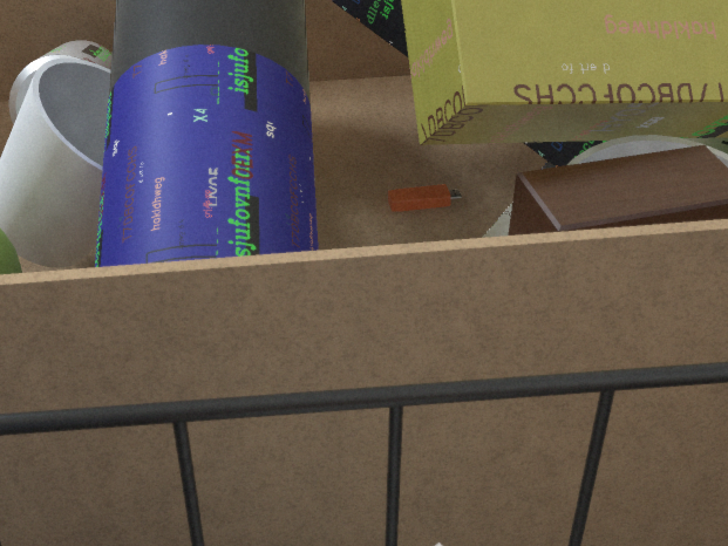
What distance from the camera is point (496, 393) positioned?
0.246 meters

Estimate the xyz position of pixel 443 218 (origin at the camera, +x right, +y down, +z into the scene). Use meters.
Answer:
(0.045, -0.031, 0.602)

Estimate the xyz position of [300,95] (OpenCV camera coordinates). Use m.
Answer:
(-0.027, -0.075, 0.451)

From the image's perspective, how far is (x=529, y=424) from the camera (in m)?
0.366

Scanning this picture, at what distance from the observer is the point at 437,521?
394 millimetres

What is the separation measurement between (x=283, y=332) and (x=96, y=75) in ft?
0.833

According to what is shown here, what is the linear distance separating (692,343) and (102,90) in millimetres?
318

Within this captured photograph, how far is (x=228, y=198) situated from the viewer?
0.392 m

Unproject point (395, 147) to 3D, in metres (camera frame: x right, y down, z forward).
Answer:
(0.019, -0.077, 0.658)

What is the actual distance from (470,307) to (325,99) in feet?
1.308

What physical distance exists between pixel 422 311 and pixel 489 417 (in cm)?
5.6

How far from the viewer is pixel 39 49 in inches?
26.72

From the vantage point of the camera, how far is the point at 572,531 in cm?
28.6

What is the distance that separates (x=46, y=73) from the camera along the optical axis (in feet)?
1.627

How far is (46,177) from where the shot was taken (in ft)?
1.574

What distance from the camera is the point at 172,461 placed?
35.5cm
